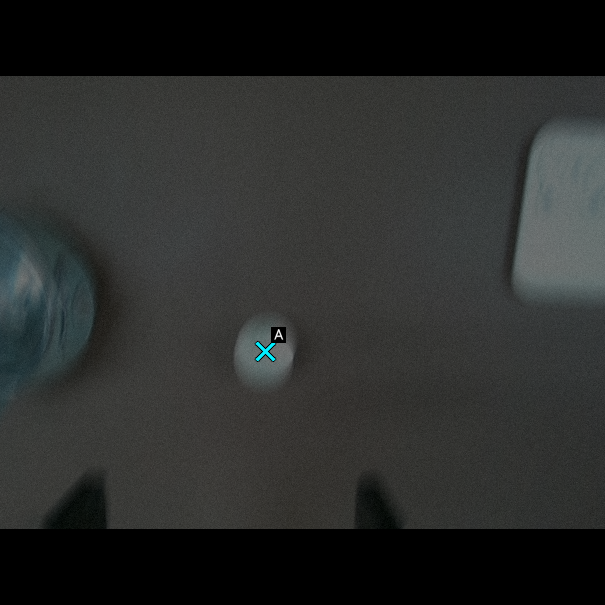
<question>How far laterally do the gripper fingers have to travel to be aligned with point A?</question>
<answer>2 cm right</answer>
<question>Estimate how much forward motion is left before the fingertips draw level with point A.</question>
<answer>approx. 38 cm</answer>
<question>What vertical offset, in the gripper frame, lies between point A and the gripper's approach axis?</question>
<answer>2 cm up</answer>
